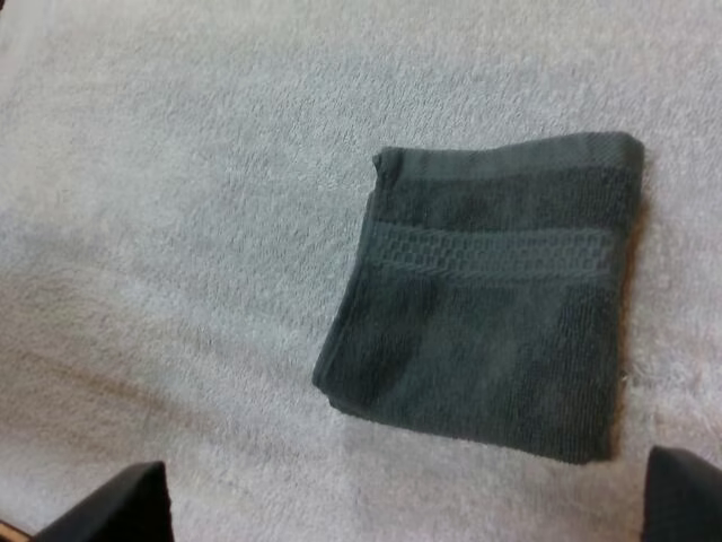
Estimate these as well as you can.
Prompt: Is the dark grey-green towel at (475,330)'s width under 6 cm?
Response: No

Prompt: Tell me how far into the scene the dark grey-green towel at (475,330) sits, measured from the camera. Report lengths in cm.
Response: 36.0

